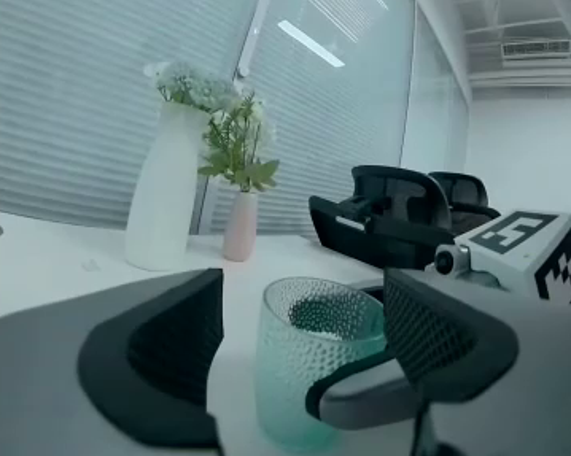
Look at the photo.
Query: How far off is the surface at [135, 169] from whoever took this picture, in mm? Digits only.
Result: 502
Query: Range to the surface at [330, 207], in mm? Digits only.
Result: 675
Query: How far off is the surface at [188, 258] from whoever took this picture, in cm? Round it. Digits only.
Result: 42
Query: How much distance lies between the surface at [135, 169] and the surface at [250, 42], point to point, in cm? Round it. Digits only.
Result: 47
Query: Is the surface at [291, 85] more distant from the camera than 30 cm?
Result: Yep.
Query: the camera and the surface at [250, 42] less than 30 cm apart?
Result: Nope.
